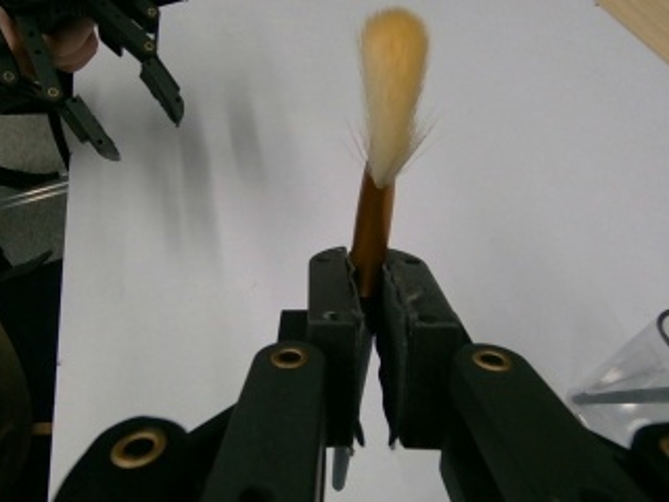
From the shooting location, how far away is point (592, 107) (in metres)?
0.359

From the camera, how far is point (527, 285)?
0.933ft

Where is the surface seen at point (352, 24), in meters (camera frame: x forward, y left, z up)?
(0.458, -0.018, 0.229)

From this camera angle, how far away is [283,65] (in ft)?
1.425

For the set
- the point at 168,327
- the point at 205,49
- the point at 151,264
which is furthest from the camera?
the point at 205,49

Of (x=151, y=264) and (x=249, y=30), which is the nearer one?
(x=151, y=264)

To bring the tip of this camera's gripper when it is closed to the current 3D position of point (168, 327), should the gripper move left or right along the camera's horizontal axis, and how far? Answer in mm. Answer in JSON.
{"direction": "left", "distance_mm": 115}

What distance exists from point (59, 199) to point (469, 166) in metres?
1.152

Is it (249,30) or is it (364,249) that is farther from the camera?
(249,30)

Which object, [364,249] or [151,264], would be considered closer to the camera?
[364,249]

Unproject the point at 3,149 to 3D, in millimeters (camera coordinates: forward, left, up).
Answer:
(1299, 981, 301)

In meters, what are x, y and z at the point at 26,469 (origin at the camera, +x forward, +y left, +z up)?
(0.362, 0.254, -0.180)

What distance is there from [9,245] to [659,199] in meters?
1.284

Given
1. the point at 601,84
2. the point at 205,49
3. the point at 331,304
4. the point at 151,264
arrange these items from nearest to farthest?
1. the point at 331,304
2. the point at 151,264
3. the point at 601,84
4. the point at 205,49

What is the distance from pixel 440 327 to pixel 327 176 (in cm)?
28.8

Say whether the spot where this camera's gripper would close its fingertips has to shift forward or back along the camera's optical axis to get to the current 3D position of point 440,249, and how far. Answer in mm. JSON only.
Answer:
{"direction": "forward", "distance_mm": 193}

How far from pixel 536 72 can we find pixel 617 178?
0.125m

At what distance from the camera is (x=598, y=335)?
0.861 feet

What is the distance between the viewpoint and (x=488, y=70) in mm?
398

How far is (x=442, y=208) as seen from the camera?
1.063 feet

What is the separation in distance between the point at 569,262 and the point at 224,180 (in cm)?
25.5

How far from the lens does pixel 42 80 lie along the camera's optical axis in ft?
0.842

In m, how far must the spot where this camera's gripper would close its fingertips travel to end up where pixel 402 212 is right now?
0.220

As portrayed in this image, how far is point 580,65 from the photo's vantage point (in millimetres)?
387

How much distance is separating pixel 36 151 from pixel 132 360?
1284mm

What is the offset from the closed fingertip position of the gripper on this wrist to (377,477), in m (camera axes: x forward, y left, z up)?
(0.123, -0.017, -0.111)

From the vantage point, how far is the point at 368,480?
0.235 metres
